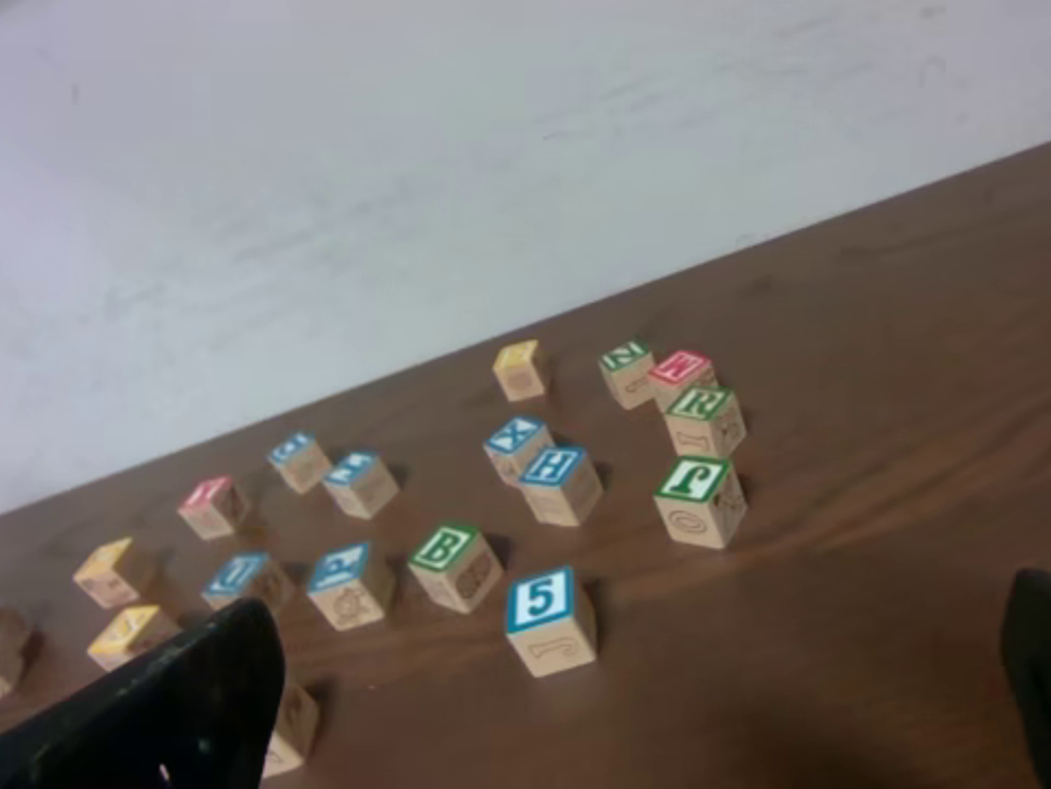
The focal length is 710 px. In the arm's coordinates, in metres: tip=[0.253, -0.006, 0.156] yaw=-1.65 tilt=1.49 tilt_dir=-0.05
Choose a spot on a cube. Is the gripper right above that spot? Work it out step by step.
Cube: pixel (701, 502)
Spot straight below the gripper: below the image
Gap right in the image ≈ -0.009 m
Gap up in the image ≈ 0.189 m
Image right, in the arm's axes = (cos(yaw), sin(yaw)) = (cos(-1.65), sin(-1.65)) = (-0.079, -0.997)
Image up, in the arm's axes = (-sin(yaw), cos(yaw)) = (0.997, -0.079)
Move = gap right × image right + gap up × image up = -0.009 × (-0.079, -0.997) + 0.189 × (0.997, -0.079) = (0.189, -0.006) m
Target = tip + move = (0.253, -0.006) + (0.189, -0.006) = (0.442, -0.012) m
Distance to move = √(0.189² + (-0.006)²) = 0.189 m
Lined up (within 0.02 m)? 0.189 ≥ 0.02, so no
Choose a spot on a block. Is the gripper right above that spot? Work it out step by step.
Block: pixel (550, 621)
Spot straight below the gripper: below the image
Gap right in the image ≈ -0.078 m
Gap up in the image ≈ 0.141 m
Image right, in the arm's axes = (cos(yaw), sin(yaw)) = (cos(-1.65), sin(-1.65)) = (-0.079, -0.997)
Image up, in the arm's axes = (-sin(yaw), cos(yaw)) = (0.997, -0.079)
Move = gap right × image right + gap up × image up = -0.078 × (-0.079, -0.997) + 0.141 × (0.997, -0.079) = (0.147, 0.067) m
Target = tip + move = (0.253, -0.006) + (0.147, 0.067) = (0.400, 0.061) m
Distance to move = √(0.147² + 0.067²) = 0.162 m
Lined up (within 0.02 m)? 0.162 ≥ 0.02, so no
